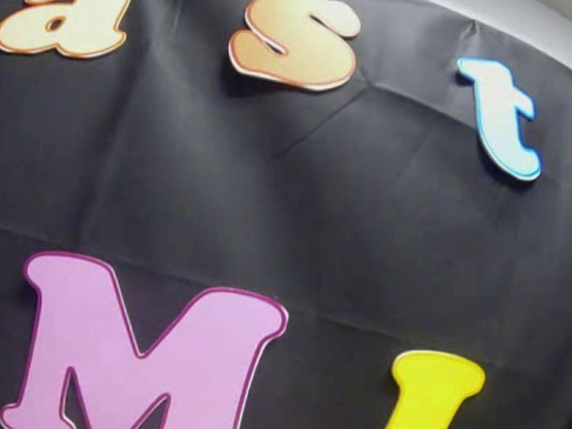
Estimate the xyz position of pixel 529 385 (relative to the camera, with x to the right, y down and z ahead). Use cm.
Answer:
(40.8, 27.2, 58.0)

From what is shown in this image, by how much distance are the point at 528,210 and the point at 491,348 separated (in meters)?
0.252

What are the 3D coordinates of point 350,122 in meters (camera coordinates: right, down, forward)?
(0.094, -0.149, 0.609)

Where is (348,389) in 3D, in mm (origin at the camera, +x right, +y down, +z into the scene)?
(89, 250, 530)

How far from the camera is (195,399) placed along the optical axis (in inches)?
19.37

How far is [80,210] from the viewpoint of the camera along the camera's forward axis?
0.514m

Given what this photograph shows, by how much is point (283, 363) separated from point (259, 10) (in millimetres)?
597

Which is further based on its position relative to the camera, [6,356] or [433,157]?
[433,157]

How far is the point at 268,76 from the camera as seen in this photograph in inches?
23.81

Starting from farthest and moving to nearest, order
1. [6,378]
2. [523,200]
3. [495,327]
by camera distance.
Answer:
1. [523,200]
2. [495,327]
3. [6,378]

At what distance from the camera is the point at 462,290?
584 millimetres

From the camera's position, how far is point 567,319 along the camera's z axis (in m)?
0.616

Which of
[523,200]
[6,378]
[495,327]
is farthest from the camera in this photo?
[523,200]

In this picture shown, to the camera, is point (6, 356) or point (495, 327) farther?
point (495, 327)

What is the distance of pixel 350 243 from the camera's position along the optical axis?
569mm

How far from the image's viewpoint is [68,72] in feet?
1.807

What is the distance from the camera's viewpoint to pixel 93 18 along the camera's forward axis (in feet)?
1.928

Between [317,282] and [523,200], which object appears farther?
[523,200]

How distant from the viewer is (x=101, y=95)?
21.80 inches

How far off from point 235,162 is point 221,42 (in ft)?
0.740

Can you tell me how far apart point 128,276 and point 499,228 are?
1.756ft

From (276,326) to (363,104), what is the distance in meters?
0.373

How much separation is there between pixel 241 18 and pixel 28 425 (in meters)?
0.745
